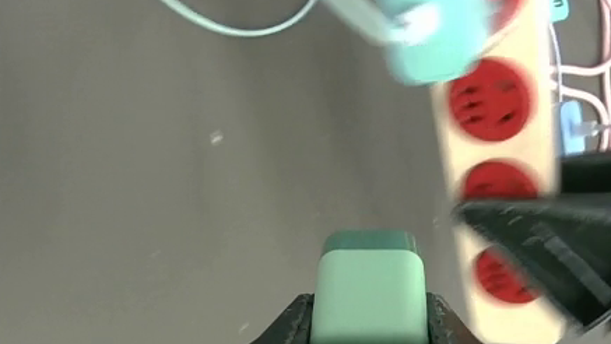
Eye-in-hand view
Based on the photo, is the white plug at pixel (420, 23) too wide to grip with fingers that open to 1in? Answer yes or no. No
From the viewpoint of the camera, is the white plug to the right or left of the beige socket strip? Left
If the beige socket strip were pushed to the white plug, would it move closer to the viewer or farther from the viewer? Closer
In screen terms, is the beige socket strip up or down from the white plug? Down
